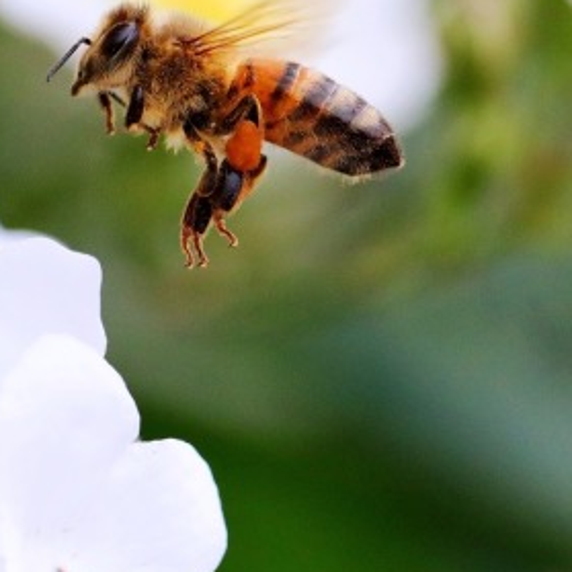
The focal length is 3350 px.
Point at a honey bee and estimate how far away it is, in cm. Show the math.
Location: (224, 105)
Opposite edges: (72, 48), (396, 167)
Apparent size = √((396 - 72)² + (167 - 48)²) = 345 px
True size ≈ 1.3 cm
Distance from the camera = focal length · true size / apparent size = 3350 · 1.3 / 345 = 12.6 cm
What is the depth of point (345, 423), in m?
0.168
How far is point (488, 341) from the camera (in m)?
0.177
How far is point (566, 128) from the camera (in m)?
0.167
